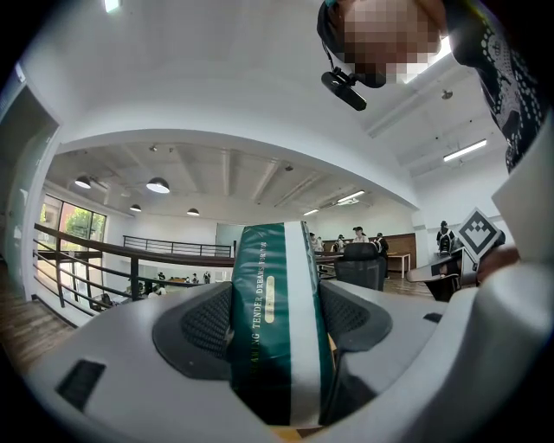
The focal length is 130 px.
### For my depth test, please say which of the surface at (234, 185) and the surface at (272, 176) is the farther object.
It's the surface at (234, 185).

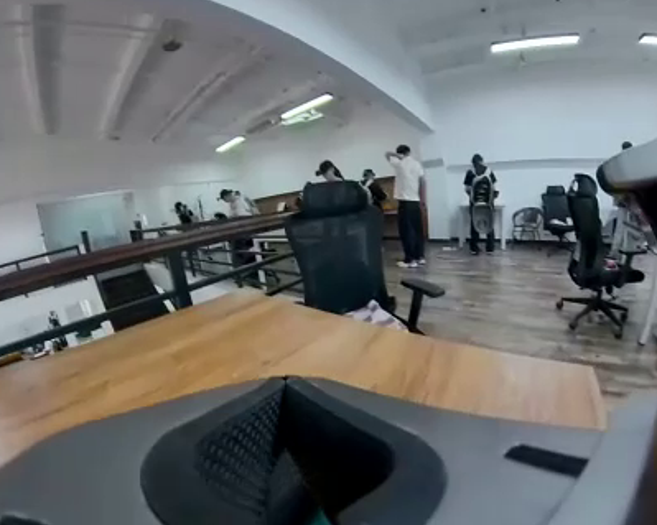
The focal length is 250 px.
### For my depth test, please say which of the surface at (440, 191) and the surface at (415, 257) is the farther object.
It's the surface at (440, 191).

